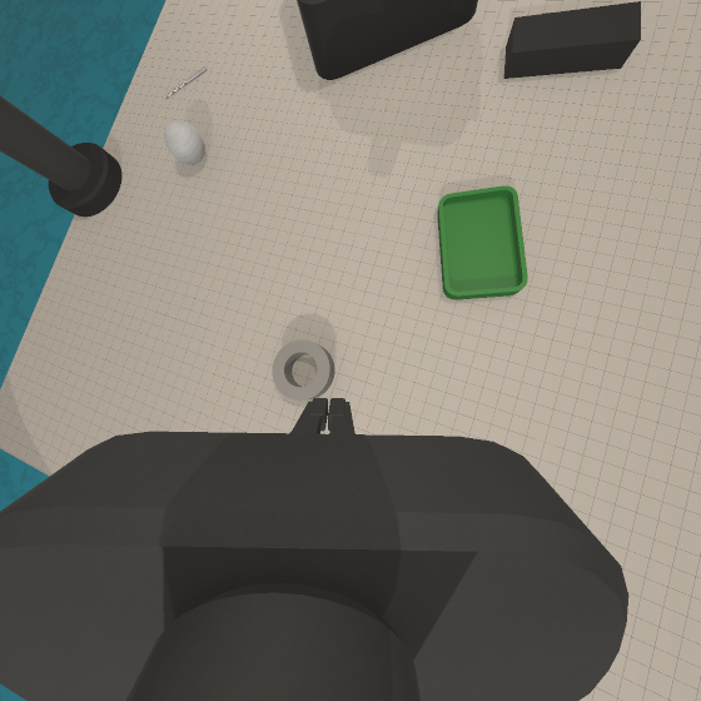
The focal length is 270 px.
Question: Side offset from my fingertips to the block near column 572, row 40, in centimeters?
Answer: right by 20.6 centimeters

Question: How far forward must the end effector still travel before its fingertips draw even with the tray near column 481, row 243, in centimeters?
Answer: 15.6 centimeters

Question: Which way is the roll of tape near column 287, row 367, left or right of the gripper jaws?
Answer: left

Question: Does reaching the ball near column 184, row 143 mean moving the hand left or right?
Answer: left

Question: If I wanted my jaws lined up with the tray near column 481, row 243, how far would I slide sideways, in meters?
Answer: right by 0.129 meters

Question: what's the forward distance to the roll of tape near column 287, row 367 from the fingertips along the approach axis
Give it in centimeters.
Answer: 12.7 centimeters

